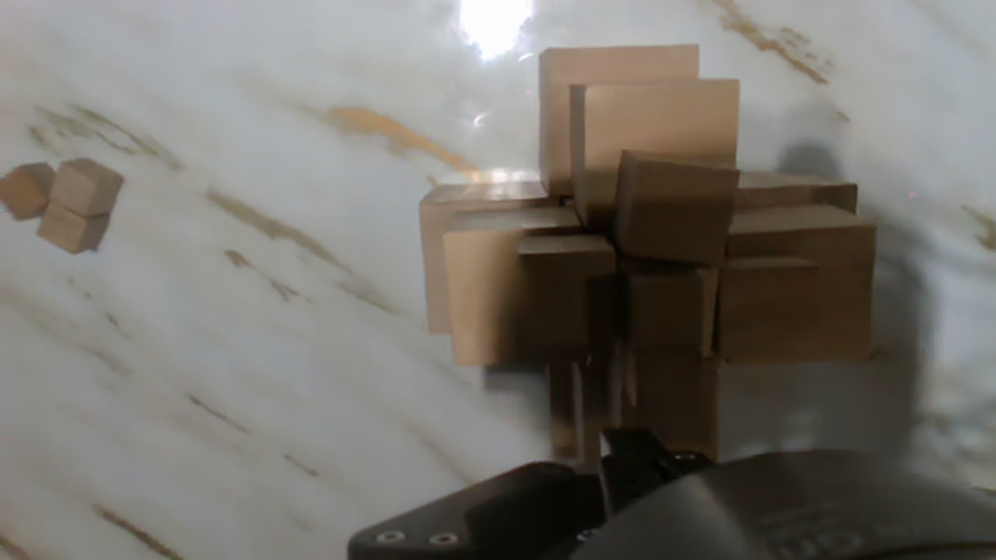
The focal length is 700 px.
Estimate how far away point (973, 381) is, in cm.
38.6
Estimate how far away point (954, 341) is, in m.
0.380
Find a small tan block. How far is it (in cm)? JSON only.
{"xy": [87, 184], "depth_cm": 36.2}
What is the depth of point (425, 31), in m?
0.343
